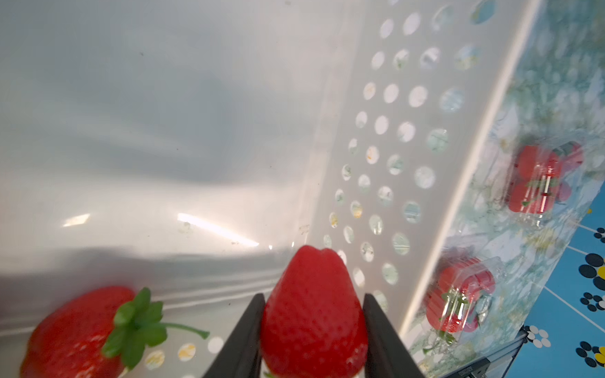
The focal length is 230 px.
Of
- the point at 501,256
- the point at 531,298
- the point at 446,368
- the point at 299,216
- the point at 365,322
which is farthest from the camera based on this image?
the point at 531,298

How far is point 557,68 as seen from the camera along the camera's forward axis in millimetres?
242

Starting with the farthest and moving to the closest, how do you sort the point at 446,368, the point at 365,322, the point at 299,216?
1. the point at 446,368
2. the point at 299,216
3. the point at 365,322

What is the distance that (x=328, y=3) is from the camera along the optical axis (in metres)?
0.121

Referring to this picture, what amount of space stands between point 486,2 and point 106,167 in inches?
6.46

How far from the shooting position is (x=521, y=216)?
0.347 m

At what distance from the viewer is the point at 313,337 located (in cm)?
7.5

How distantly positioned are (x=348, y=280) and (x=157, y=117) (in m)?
0.108

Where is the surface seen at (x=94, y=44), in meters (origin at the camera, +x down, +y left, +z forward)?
(-0.053, 0.081, 0.090)

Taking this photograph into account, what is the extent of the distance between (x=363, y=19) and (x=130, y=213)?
6.26 inches

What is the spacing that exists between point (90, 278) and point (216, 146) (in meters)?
0.087

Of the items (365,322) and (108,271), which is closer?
(365,322)

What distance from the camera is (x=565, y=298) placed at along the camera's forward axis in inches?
22.27

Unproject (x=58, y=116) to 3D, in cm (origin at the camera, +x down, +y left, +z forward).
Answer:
(-2.7, 9.6, 9.4)

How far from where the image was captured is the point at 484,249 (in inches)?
12.77

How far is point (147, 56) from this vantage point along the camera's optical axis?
9.8 centimetres

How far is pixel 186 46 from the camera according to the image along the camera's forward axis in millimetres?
102

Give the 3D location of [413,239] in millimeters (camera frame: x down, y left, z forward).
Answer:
(21, -50, 104)

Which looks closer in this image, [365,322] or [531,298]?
[365,322]

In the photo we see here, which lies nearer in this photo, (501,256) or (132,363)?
(132,363)

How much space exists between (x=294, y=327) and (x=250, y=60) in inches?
4.43

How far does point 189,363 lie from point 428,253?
0.137 m

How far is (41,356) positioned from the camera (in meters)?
0.099
